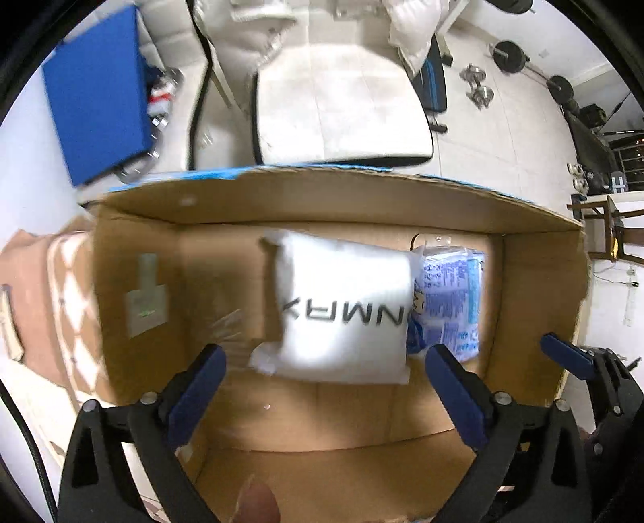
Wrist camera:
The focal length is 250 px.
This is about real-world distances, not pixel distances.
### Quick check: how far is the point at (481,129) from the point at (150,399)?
147.9cm.

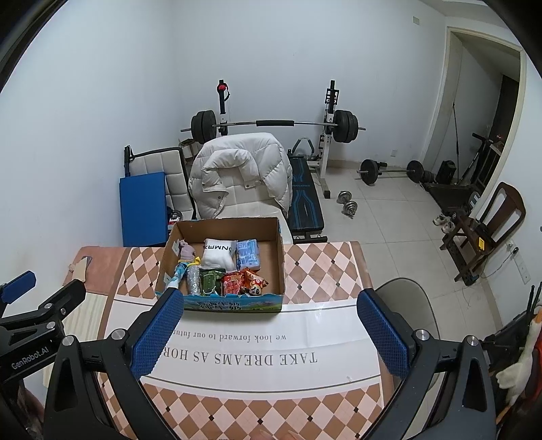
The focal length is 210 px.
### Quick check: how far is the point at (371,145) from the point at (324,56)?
115.9cm.

